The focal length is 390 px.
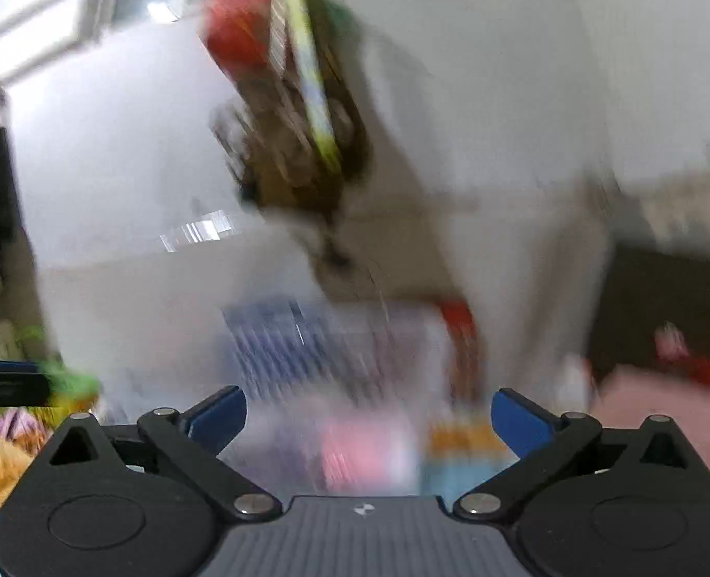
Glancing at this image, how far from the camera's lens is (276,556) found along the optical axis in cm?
4.3

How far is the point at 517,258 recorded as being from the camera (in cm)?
99.9

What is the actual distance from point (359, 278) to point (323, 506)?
91.2 cm

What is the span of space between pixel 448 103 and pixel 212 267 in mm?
758

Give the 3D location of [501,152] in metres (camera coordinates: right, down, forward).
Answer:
(0.394, -0.373, 0.950)

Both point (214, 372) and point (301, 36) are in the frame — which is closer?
point (301, 36)

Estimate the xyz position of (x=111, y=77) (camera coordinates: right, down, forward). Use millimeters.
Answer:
(-734, -631, 853)

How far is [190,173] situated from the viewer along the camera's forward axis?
3.020 feet

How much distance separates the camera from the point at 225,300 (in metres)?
0.979

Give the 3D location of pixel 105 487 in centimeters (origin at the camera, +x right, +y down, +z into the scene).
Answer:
(-4.4, 3.4, 5.1)

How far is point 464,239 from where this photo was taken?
0.986m

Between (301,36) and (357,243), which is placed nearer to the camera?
(301,36)

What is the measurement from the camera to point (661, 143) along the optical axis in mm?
732

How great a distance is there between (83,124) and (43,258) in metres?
0.429

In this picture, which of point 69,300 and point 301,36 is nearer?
point 301,36

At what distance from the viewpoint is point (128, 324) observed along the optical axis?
97.2 cm

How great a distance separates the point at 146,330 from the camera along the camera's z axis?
0.979 m

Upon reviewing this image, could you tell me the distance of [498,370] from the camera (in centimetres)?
105.5

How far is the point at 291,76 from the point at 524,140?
0.655m

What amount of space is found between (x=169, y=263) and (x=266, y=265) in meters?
0.273

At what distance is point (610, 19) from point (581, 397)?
1.142 meters

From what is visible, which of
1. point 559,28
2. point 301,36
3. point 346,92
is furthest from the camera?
point 559,28

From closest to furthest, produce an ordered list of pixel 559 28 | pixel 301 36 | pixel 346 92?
pixel 301 36 < pixel 346 92 < pixel 559 28
